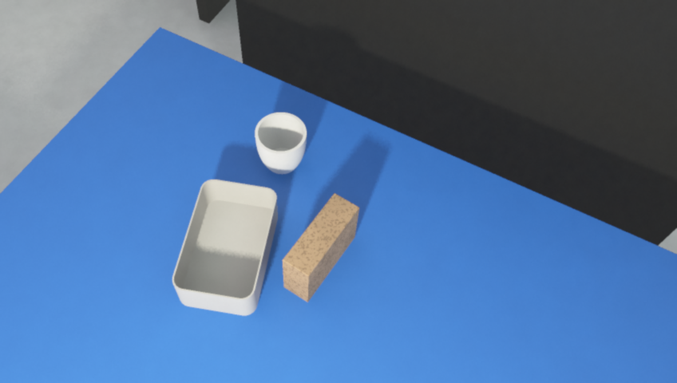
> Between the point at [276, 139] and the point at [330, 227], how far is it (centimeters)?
21.8 cm.
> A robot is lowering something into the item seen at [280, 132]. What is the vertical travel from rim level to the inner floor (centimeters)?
7.0 cm.
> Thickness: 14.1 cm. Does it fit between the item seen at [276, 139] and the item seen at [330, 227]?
No.
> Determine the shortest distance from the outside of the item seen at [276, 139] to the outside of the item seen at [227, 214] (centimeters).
4.8 cm.
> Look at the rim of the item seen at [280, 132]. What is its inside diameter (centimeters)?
6.7 cm.
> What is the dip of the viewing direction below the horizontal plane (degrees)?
59 deg.
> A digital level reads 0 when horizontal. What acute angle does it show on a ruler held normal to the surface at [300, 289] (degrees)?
0 deg.
